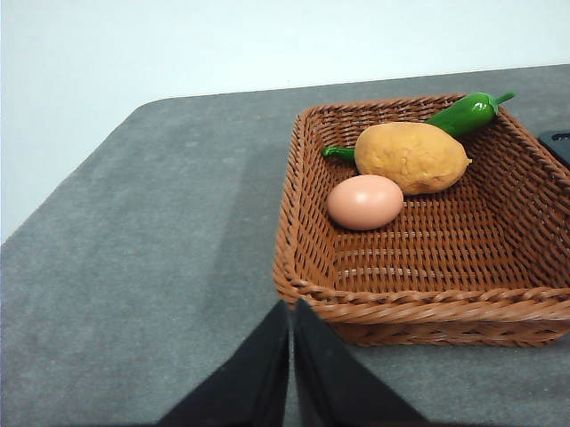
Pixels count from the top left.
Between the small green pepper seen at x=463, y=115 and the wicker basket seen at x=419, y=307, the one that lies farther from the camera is the small green pepper.
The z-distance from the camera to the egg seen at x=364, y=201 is 303 millimetres.
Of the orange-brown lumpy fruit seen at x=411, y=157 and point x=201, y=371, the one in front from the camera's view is point x=201, y=371.
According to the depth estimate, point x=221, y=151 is 512 millimetres from the camera.
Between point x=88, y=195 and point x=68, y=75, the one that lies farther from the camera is point x=68, y=75.
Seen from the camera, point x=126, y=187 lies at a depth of 452 millimetres.
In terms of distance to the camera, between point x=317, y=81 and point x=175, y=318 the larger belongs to point x=317, y=81.
